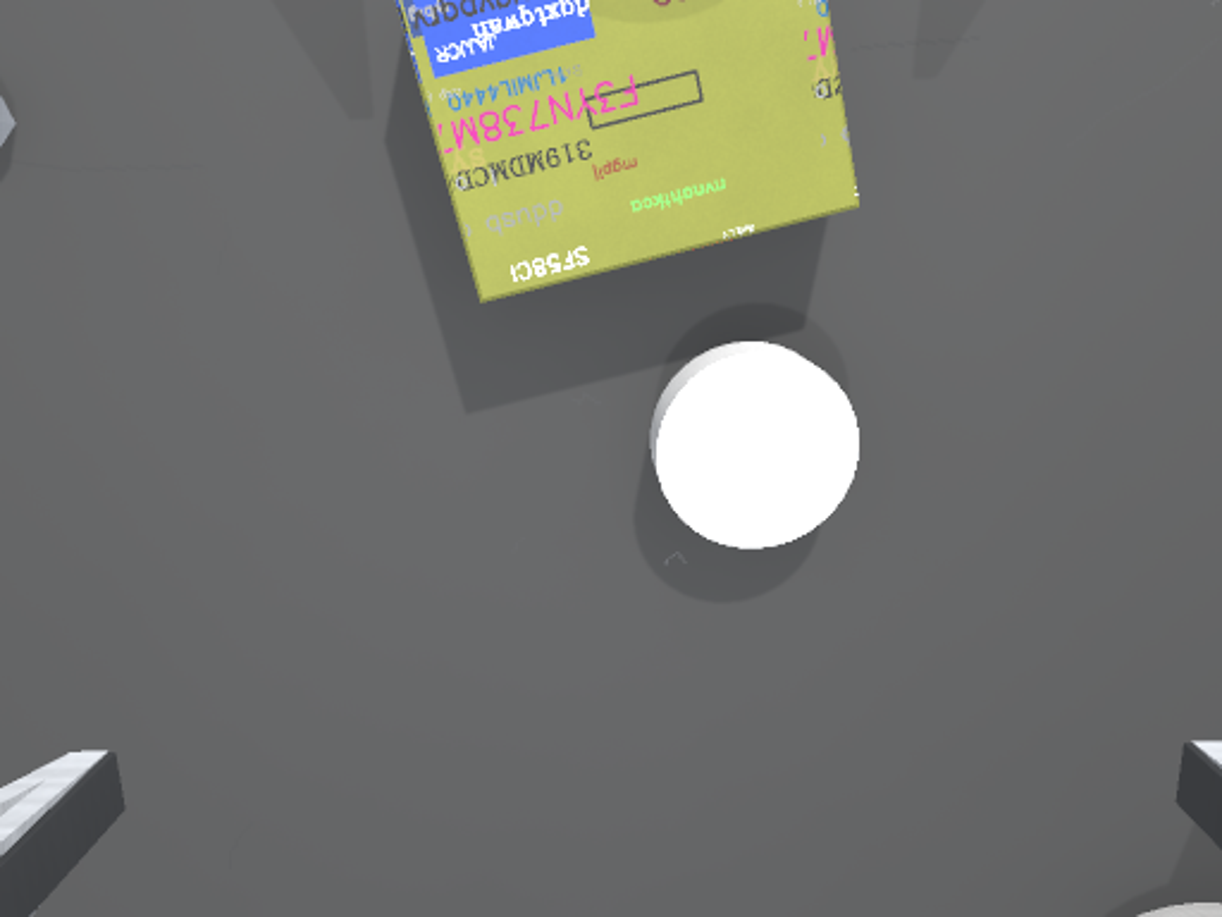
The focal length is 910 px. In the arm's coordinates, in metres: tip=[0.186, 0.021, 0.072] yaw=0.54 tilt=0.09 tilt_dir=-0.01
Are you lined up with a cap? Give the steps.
Cap: pixel (753, 445)
Spot straight below the gripper: (594, 447)
Gap right in the picture: about 0.034 m
Gap up in the picture: about 0.003 m
Picture right, in the arm's axes = (cos(yaw), sin(yaw)) = (cos(0.54), sin(0.54)) = (0.858, 0.514)
Picture up, in the arm's axes = (-sin(yaw), cos(yaw)) = (-0.514, 0.858)
Move = gap right * picture right + gap up * picture up = 0.034 * (0.858, 0.514) + 0.003 * (-0.514, 0.858) = (0.028, 0.020) m
New position = tip + move = (0.186, 0.021) + (0.028, 0.020) = (0.214, 0.041) m
Length of the move = sqrt(0.028^2 + 0.020^2) = 0.034 m
Lined up (within 0.02 m)? 0.034 >= 0.02, so no
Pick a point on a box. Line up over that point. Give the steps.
Box: pixel (626, 127)
Spot straight below the gripper: (594, 447)
Gap right in the picture: about 0.007 m
Gap up in the picture: about 0.070 m
Picture right, in the arm's axes = (cos(yaw), sin(yaw)) = (cos(0.54), sin(0.54)) = (0.858, 0.514)
Picture up, in the arm's axes = (-sin(yaw), cos(yaw)) = (-0.514, 0.858)
Move = gap right * picture right + gap up * picture up = 0.007 * (0.858, 0.514) + 0.070 * (-0.514, 0.858) = (-0.030, 0.064) m
New position = tip + move = (0.186, 0.021) + (-0.030, 0.064) = (0.156, 0.085) m
Length of the move = sqrt((-0.030)^2 + 0.064^2) = 0.071 m
Lined up before the move (within 0.02 m)? 0.071 >= 0.02, so no
